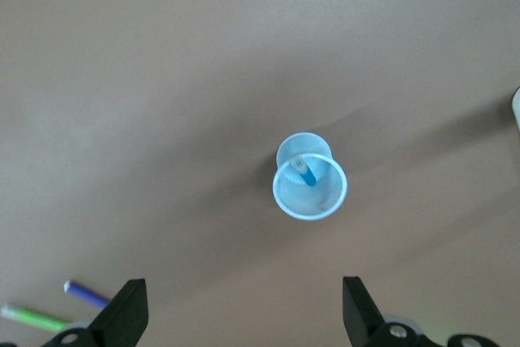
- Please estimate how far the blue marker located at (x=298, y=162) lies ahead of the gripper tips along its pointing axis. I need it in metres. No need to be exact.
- About 0.23m along the axis.
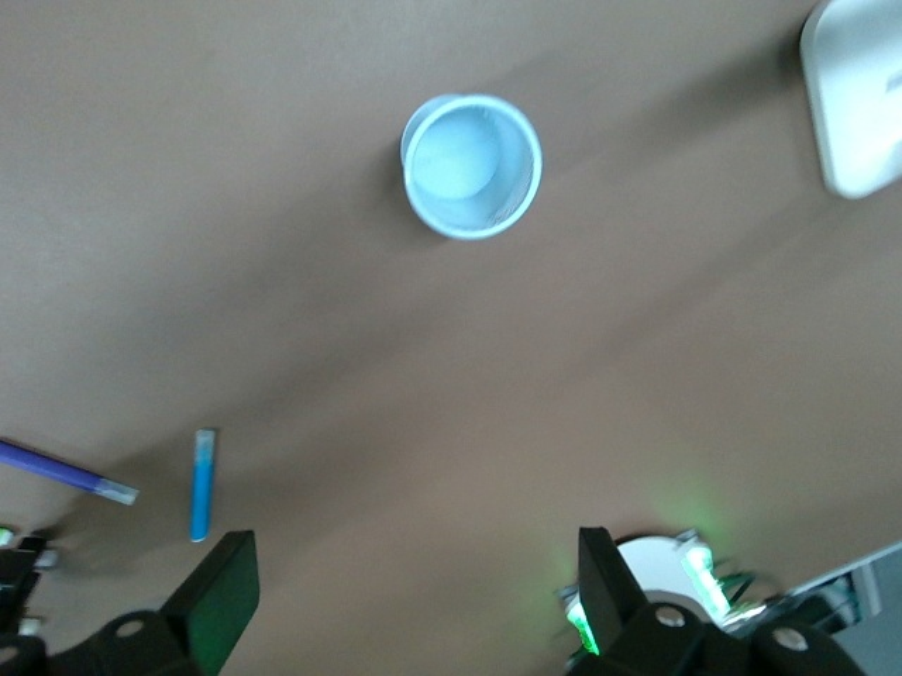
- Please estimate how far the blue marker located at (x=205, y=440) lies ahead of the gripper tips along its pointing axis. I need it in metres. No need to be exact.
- About 0.35m along the axis.
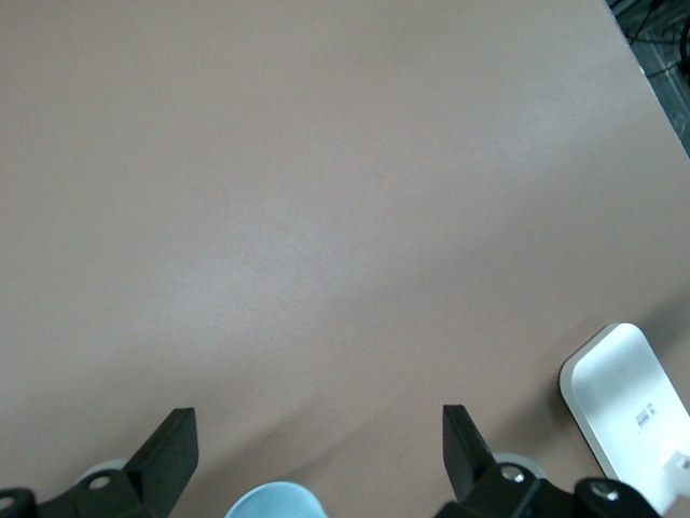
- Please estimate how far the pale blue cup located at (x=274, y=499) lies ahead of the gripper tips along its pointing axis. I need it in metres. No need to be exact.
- About 0.11m along the axis.
